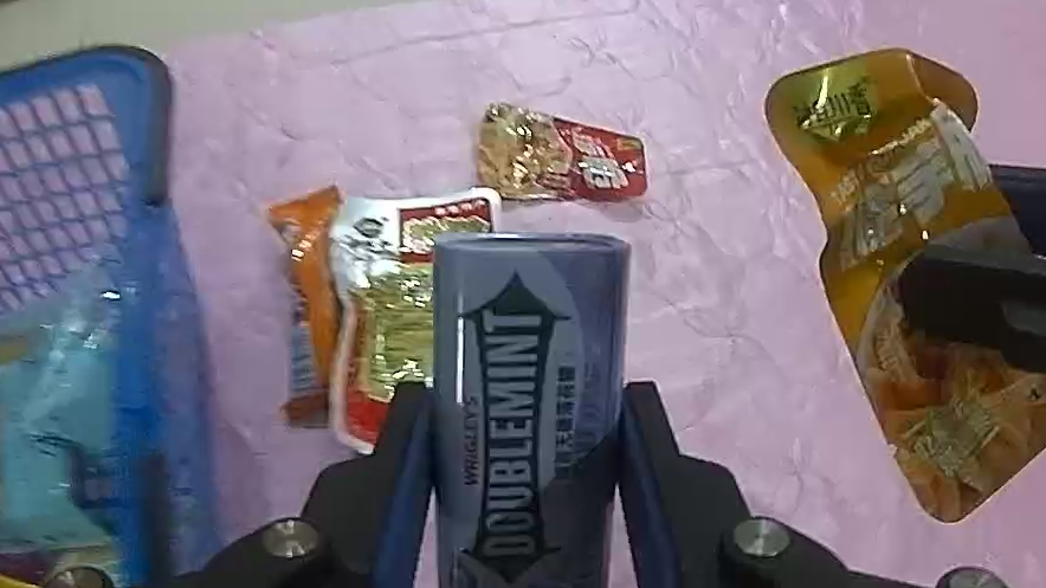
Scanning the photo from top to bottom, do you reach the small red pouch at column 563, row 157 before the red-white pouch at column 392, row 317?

yes

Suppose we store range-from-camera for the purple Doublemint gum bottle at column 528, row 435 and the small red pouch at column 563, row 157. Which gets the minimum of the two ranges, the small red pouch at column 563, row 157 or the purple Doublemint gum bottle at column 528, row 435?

the purple Doublemint gum bottle

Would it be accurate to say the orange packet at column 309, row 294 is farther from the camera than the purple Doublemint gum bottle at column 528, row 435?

yes

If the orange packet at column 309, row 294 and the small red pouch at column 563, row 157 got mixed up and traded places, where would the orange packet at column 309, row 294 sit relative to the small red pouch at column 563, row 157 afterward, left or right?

right

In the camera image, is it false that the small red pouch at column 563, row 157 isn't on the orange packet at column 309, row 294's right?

yes

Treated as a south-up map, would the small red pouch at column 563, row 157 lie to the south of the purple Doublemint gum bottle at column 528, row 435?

yes

